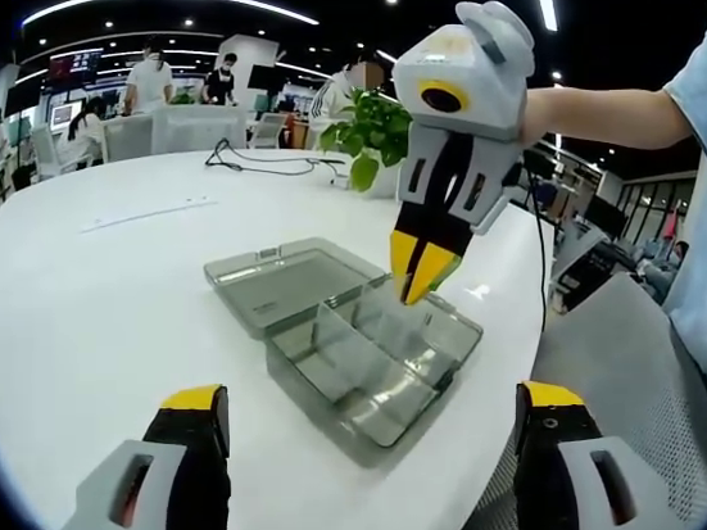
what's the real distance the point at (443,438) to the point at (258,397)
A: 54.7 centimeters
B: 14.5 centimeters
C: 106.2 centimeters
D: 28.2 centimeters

B

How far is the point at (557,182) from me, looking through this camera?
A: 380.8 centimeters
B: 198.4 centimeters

A

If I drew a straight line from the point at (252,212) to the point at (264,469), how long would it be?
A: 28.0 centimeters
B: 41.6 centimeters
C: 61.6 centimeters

B

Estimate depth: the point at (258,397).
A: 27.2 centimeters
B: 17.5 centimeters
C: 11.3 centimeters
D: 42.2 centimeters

B

